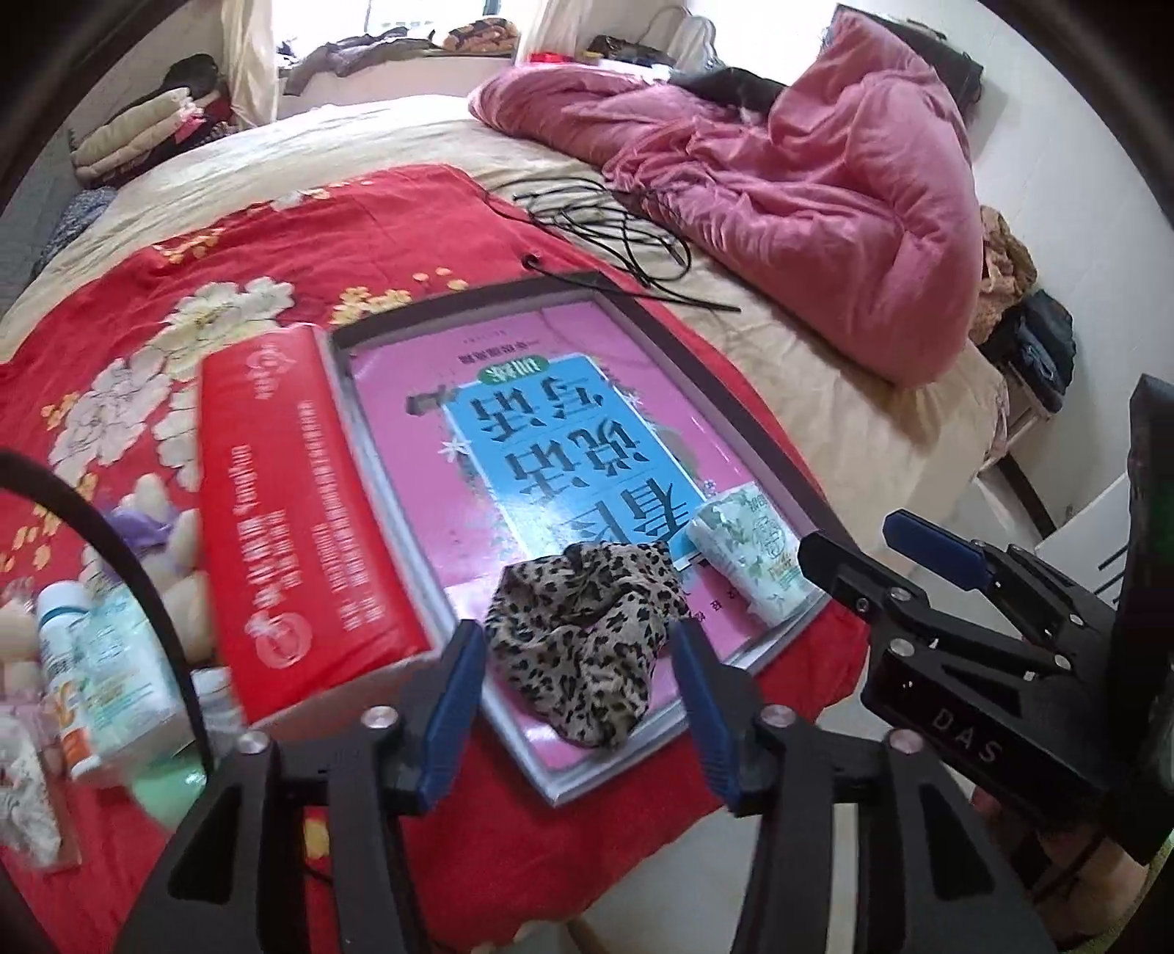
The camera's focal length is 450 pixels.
Depth reading at the red floral bedspread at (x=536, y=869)? Answer in mm.
153 mm.
gripper aperture needed for the leopard-print cloth? Answer in mm.
82 mm.
